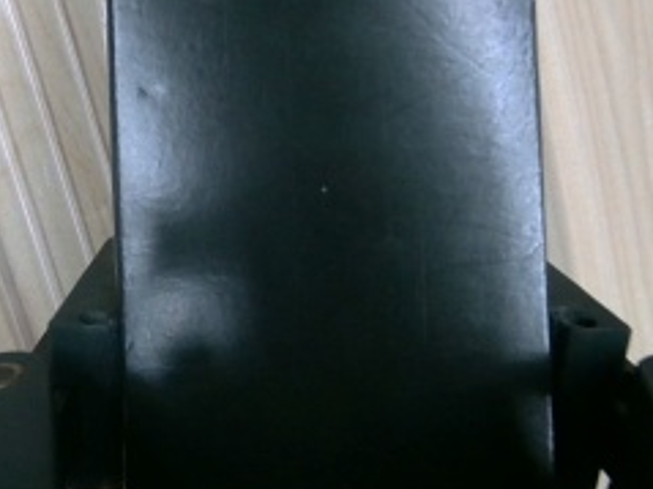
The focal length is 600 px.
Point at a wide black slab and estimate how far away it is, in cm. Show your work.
Position in the image: (334, 241)
Edges: (118, 237), (541, 223)
Apparent span = sqrt((541 - 118)^2 + (237 - 223)^2) = 423 px
True span: about 5.1 cm
Depth = focal length * true span / apparent span = 600 * 5.1 / 423 = 7.2 cm
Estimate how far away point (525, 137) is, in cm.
7.2
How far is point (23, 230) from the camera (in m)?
0.144
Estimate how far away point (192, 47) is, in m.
0.071
